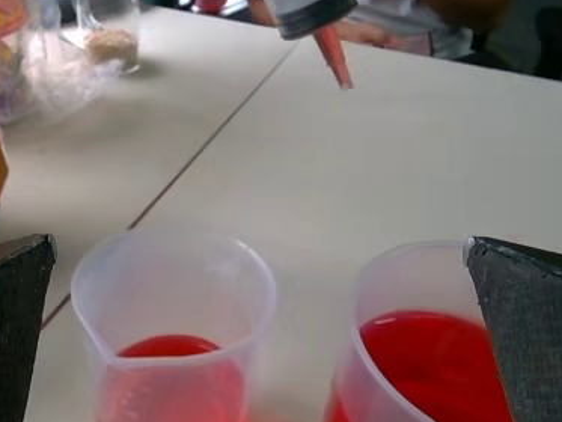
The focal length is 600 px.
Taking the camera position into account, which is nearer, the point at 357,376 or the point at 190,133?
the point at 357,376

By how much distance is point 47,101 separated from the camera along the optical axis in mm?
482

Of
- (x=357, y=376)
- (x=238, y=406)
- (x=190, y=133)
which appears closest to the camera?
(x=357, y=376)

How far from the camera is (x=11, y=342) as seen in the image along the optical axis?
3.04 inches

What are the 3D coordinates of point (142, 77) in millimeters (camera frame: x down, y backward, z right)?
(-131, -574, -136)

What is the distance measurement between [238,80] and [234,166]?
0.551ft

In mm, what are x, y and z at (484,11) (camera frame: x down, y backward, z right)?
(-332, -1036, 334)

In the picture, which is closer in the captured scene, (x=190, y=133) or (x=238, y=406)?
(x=238, y=406)

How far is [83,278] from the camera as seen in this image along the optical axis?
213 mm

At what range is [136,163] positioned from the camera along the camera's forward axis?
44.4 cm

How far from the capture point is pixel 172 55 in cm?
63.2

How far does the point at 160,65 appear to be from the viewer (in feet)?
1.983

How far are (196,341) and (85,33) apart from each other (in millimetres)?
426

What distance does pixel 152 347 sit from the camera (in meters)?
0.234

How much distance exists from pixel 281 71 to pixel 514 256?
1.828 ft

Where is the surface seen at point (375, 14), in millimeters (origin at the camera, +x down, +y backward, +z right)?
(-339, -1052, 161)

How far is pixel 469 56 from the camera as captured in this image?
1.119m

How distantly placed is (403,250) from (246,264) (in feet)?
0.199

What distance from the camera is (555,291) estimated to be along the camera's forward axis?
0.083m

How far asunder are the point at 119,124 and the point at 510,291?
44.2 cm

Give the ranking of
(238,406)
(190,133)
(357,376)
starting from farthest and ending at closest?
(190,133) → (238,406) → (357,376)

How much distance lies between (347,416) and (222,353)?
4.5 centimetres
